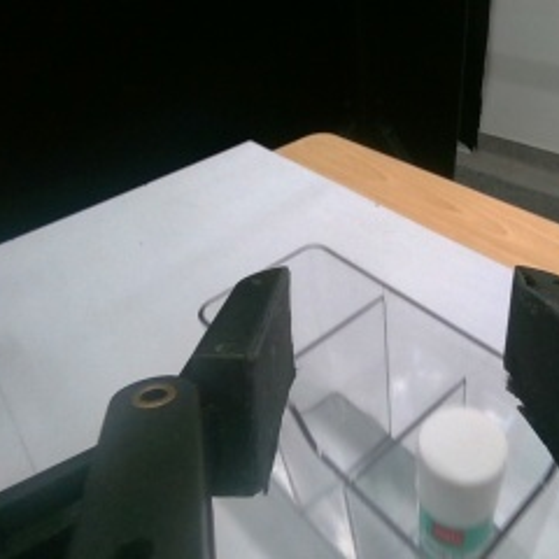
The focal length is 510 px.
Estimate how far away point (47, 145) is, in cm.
81.5
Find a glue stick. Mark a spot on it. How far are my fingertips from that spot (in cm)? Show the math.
Where the fingertips would meet: at (395, 308), depth ~ 11.2 cm
Glue stick: at (460, 436), depth ~ 15.3 cm
Forward = object depth - fingertip depth = 15.3 - 11.2 = 4.1 cm
Right of the fingertips ~ 2.3 cm
Down from the fingertips ~ 4.1 cm
Total distance = sqrt(forward**2 + right**2 + down**2) = sqrt(4.1**2 + 2.3**2 + 4.1**2) = 6.2 cm
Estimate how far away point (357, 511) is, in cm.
15.6
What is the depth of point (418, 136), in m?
1.39
